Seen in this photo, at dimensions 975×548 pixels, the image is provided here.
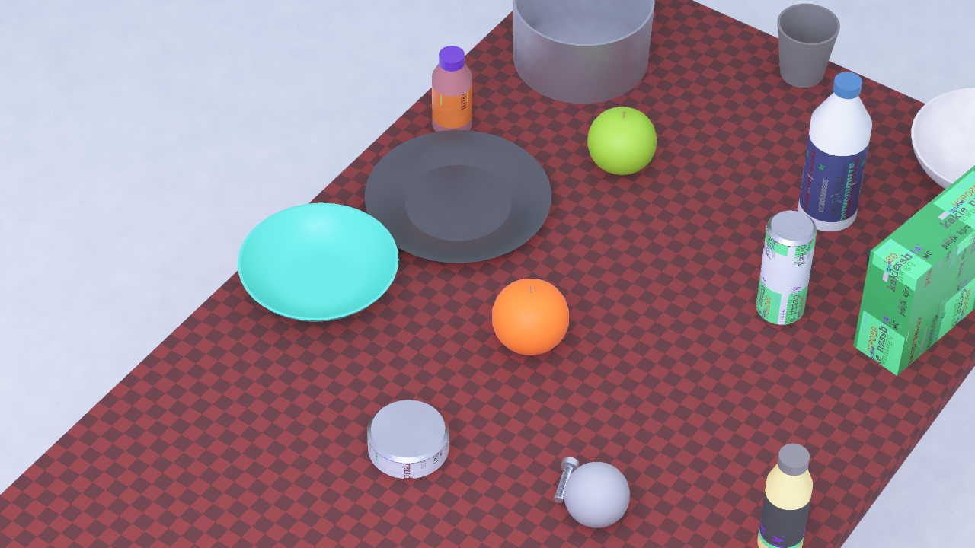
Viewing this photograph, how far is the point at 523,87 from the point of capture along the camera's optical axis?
112.43 inches

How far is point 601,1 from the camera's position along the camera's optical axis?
292.5 centimetres

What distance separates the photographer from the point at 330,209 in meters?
2.667

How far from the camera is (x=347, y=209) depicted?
2663 mm

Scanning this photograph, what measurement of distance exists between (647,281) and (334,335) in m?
0.357

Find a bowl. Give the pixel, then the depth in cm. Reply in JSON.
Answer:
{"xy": [318, 262], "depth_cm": 265.1}

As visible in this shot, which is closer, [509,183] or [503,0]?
[509,183]

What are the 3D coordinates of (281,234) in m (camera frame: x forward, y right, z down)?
(2.659, -0.232, -0.045)

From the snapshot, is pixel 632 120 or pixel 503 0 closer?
pixel 632 120

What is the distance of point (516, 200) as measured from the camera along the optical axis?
2716 mm

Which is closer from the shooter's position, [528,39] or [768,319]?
[768,319]

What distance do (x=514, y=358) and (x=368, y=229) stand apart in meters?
0.235

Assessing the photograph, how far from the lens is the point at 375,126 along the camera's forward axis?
3.968 meters

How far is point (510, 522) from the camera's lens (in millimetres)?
2411

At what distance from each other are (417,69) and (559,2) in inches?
45.59

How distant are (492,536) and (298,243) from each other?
0.455 m

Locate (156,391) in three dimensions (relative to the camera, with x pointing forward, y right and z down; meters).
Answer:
(2.526, -0.354, 0.126)

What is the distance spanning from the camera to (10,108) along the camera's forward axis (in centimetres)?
399.2
